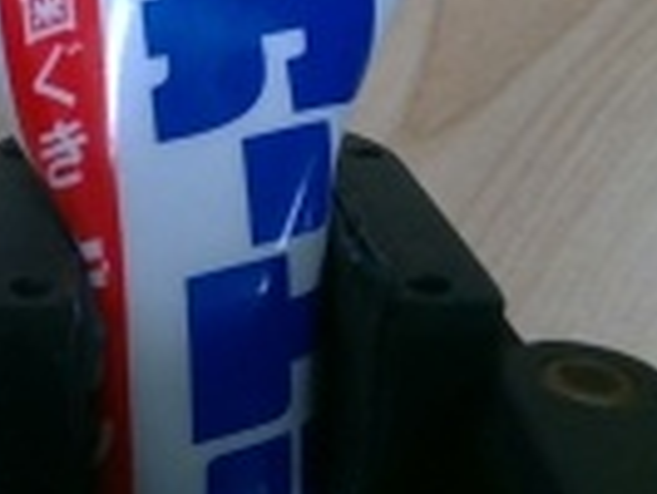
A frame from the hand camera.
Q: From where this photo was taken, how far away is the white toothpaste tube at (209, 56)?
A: Around 3 inches
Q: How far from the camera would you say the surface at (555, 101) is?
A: Around 6 inches
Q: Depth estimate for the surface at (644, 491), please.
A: Around 3 inches
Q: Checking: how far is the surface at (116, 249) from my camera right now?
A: Around 3 inches
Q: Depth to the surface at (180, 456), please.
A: Around 3 inches
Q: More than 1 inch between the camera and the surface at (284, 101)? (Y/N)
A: Y
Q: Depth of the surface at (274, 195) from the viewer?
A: Around 3 inches
